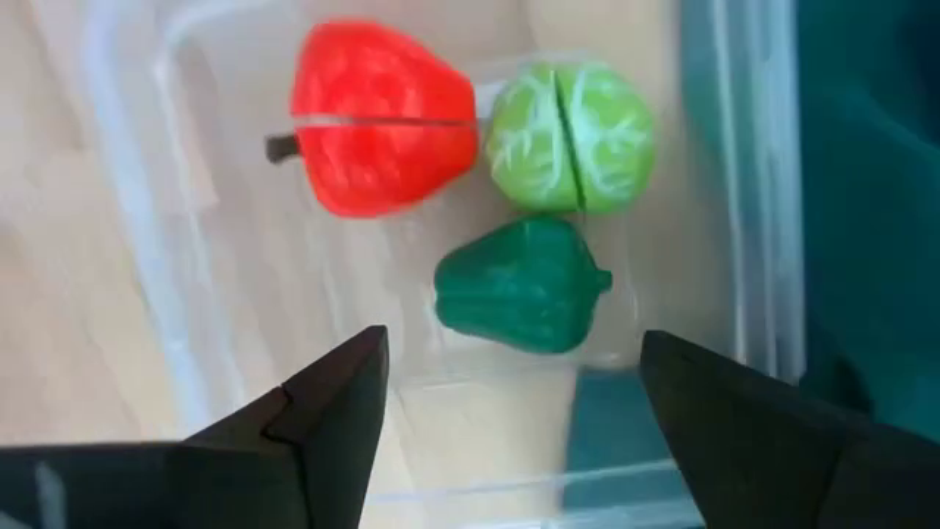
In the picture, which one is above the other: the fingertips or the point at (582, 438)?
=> the fingertips
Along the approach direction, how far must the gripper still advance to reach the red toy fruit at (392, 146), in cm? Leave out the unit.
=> 4.4
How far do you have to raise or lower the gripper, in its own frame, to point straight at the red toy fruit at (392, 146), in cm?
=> 4.1 up
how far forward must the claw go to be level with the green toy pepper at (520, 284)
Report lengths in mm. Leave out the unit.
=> 40
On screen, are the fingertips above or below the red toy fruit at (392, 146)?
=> below
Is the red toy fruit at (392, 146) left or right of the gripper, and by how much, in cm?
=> 3.1 left
